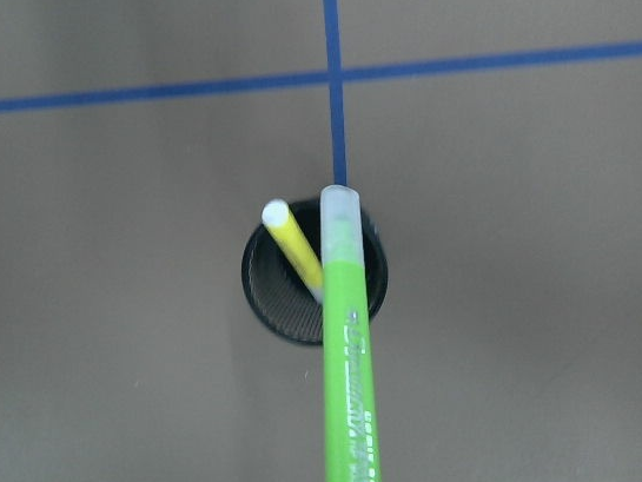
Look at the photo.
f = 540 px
What's the camera depth reading for the green pen seen at (352, 394)? Write "n/a" for anything that's not in the picture. Answer: about 177 mm
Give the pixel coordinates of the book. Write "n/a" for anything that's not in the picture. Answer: n/a
